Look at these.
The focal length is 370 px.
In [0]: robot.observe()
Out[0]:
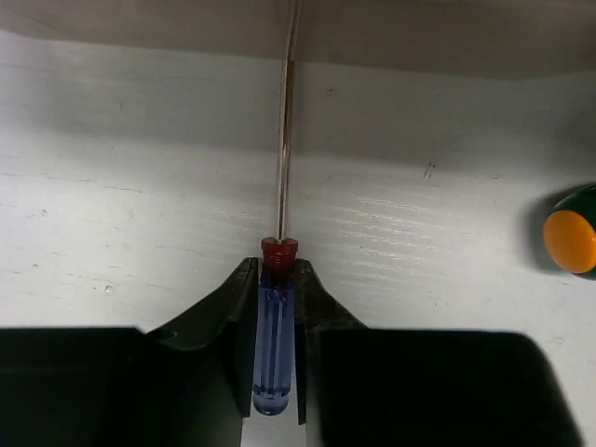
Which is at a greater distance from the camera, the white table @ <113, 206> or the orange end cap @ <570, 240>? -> the white table
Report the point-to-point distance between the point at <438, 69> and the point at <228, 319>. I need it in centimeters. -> about 11.3 cm
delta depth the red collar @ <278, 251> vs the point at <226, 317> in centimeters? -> about 5.2 cm
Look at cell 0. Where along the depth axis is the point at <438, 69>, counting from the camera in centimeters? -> about 13.0 cm
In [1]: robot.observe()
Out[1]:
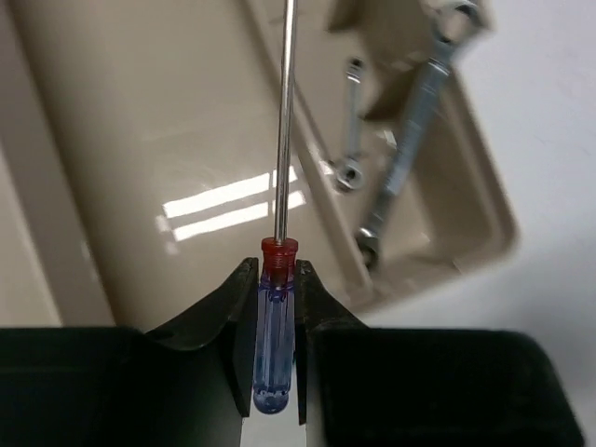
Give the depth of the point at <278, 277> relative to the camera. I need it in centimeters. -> about 13.5 cm
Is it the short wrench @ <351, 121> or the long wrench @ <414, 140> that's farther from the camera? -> the short wrench
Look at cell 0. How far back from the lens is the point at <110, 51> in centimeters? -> about 13.6 cm
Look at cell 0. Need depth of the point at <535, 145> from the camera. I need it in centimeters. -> about 13.4 cm
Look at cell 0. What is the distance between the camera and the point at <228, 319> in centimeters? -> about 8.5 cm
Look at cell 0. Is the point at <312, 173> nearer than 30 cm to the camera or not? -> yep
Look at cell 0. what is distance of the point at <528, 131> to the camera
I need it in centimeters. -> about 13.3 cm
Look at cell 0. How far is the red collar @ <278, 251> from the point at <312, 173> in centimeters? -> about 3.3 cm
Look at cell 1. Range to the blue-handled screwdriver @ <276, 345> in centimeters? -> about 12.7 cm
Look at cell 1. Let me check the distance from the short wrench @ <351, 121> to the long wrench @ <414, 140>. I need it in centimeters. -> about 9.3 cm
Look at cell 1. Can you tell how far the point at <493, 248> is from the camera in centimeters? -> about 27.8 cm
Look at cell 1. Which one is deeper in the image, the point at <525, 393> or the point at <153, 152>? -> the point at <153, 152>
